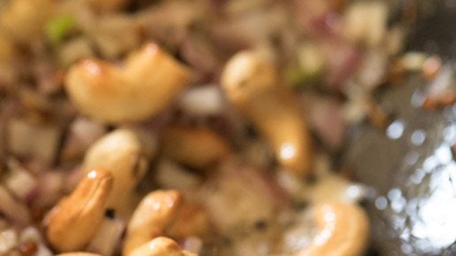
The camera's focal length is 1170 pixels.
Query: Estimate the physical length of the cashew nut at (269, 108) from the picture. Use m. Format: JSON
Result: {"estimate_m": 0.028}
